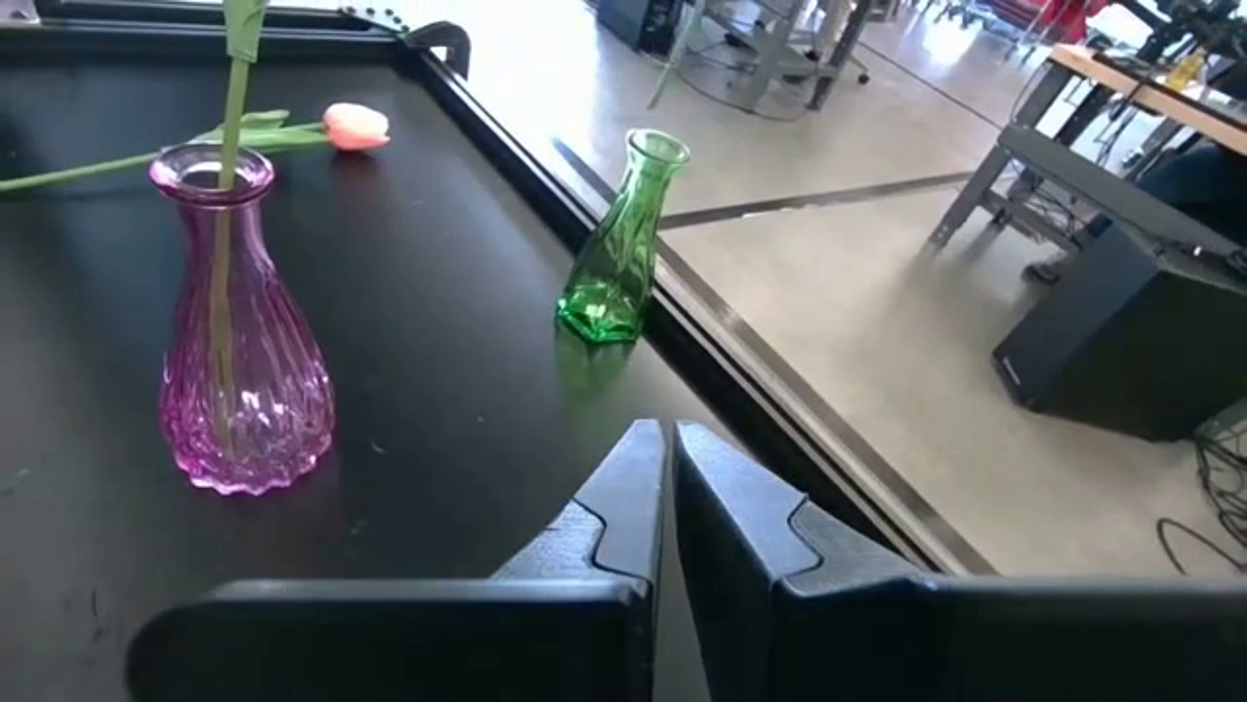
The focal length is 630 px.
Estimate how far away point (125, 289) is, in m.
0.334
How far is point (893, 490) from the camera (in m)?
1.578
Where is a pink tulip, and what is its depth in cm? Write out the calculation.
Location: (357, 125)
Opposite edges: (326, 126), (386, 126)
Span in pixels = 386 - 326 = 60 px
Real span ≈ 4.3 cm
Distance = focal length · real span / span in pixels = 630 · 4.3 / 60 = 45.1 cm
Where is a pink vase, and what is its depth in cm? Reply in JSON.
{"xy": [244, 390], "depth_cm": 24.8}
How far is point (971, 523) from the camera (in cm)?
157.3
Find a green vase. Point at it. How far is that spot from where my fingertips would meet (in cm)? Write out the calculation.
Where the fingertips would meet: pixel (681, 452), depth ≈ 10.9 cm
Green vase: pixel (604, 299), depth ≈ 40.0 cm
Ahead = object depth - fingertip depth = 40.0 - 10.9 = 29.1 cm
Right of the fingertips ≈ -2.0 cm
Down from the fingertips ≈ -4.7 cm
Straight-line distance = √(ahead² + right² + down²) = √(29.1² + (-2.0)² + (-4.7)²) = 29.5 cm
